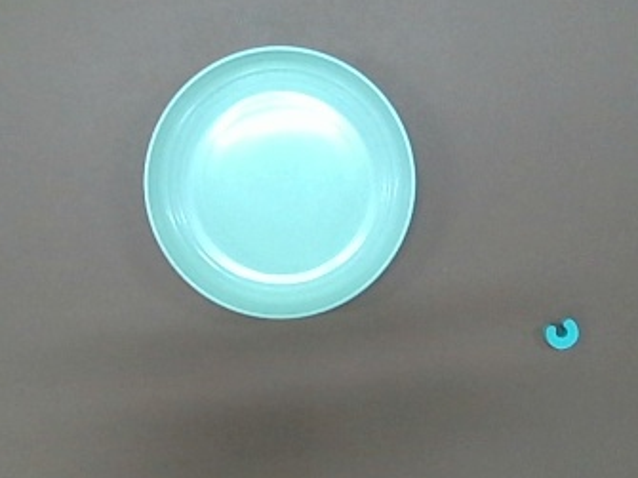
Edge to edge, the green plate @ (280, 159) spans 0.195 metres.
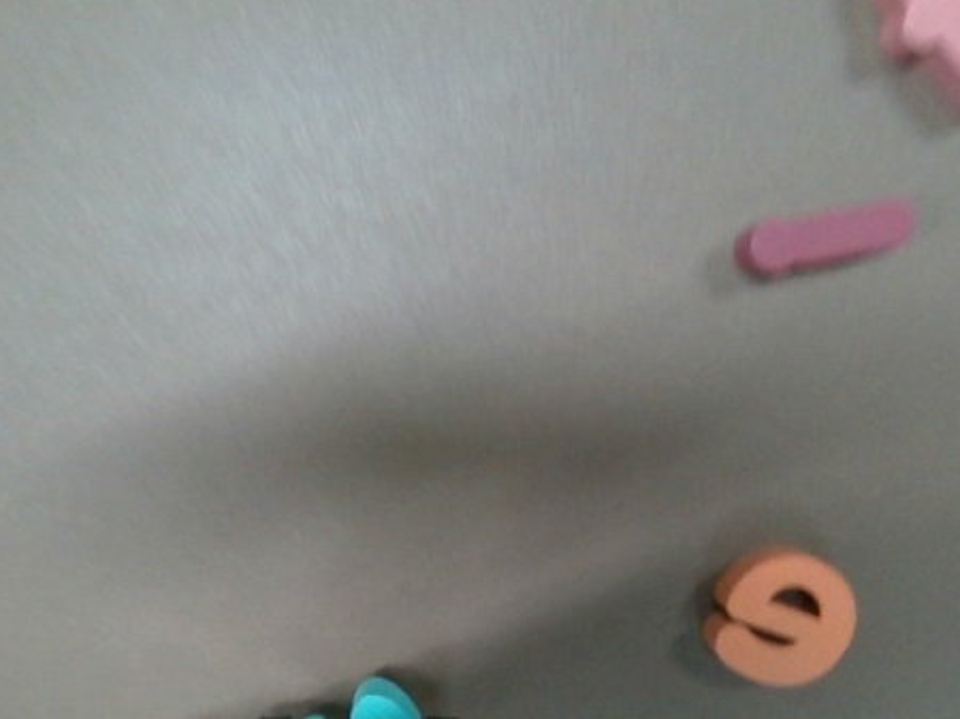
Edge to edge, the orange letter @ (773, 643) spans 0.026 metres.
